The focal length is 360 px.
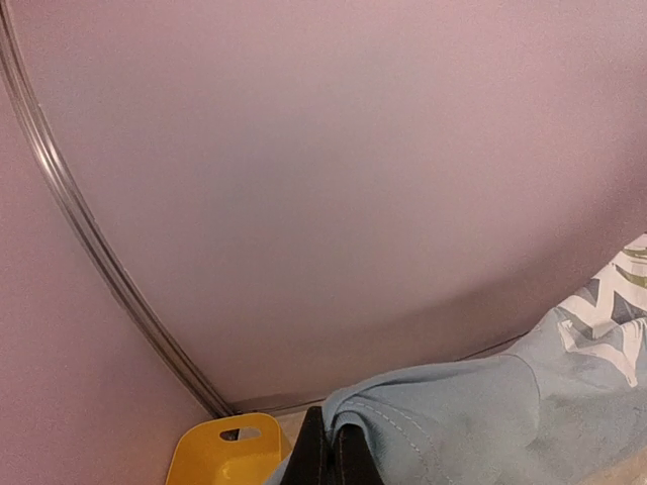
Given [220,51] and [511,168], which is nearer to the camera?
[220,51]

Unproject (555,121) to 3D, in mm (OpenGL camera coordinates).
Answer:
(355, 187, -448)

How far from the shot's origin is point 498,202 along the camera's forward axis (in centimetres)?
50.6

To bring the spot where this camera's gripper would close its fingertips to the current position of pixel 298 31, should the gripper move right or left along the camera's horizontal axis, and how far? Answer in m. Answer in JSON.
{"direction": "left", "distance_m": 0.034}

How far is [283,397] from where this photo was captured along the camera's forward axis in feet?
2.27

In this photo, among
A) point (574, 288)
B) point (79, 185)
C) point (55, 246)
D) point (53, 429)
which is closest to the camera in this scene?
point (53, 429)

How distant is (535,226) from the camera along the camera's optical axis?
20.67 inches

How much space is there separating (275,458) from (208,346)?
0.802 ft

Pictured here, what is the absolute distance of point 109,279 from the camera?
52.8cm

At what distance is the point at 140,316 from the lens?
1.849 ft

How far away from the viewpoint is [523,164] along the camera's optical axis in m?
0.48

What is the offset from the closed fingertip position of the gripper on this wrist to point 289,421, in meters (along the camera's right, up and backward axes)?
(-0.070, -0.305, -0.556)

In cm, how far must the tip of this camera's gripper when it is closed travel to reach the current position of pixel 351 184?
42.2

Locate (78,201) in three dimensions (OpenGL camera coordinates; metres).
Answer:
(-0.397, 0.067, -0.480)

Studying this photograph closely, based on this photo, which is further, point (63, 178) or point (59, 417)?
point (63, 178)

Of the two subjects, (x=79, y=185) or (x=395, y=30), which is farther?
(x=79, y=185)

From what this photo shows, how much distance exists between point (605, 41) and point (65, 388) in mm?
952

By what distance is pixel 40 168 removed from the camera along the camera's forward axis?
428mm

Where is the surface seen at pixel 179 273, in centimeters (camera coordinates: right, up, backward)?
(-23.8, -4.9, -55.3)

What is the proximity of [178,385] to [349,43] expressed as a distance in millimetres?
652

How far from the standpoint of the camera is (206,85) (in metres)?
0.43

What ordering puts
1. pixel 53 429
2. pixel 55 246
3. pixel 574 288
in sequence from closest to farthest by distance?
pixel 53 429
pixel 55 246
pixel 574 288

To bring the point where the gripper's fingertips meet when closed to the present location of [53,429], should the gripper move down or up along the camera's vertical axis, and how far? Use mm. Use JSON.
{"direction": "down", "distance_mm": 184}

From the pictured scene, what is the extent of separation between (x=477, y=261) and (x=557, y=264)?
0.577 ft

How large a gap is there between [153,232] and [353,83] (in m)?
0.37

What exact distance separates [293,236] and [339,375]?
0.31 meters

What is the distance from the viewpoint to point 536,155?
472 millimetres
